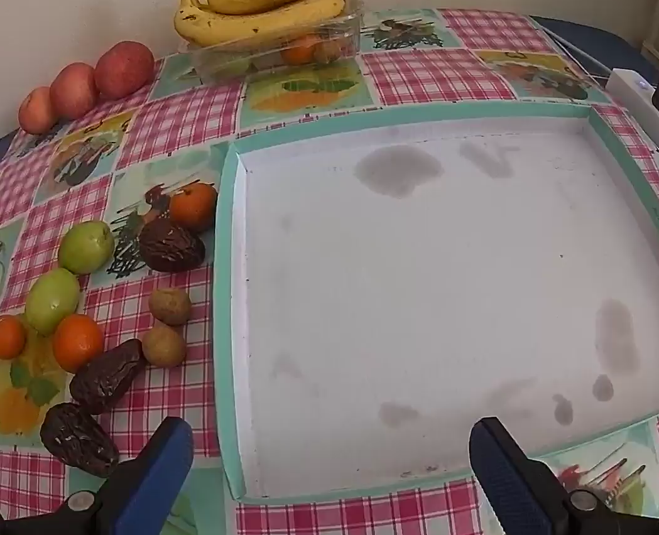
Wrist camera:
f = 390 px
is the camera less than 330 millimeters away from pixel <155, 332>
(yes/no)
yes
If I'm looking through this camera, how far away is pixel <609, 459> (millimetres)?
roughly 145 millimeters
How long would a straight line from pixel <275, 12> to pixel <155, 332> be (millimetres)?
roughly 304 millimeters
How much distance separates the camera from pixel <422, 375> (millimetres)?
roughly 184 millimeters
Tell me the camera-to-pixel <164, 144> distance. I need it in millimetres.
roughly 313 millimeters
